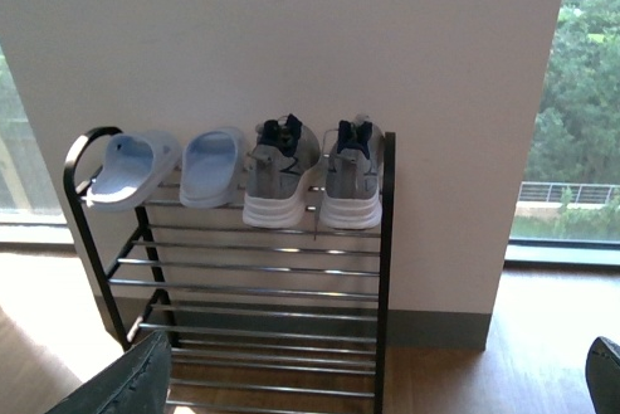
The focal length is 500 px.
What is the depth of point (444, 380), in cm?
106.8
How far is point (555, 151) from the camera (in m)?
1.187
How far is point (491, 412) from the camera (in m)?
1.004
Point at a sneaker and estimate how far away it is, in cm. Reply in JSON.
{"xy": [283, 155], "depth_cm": 69.9}
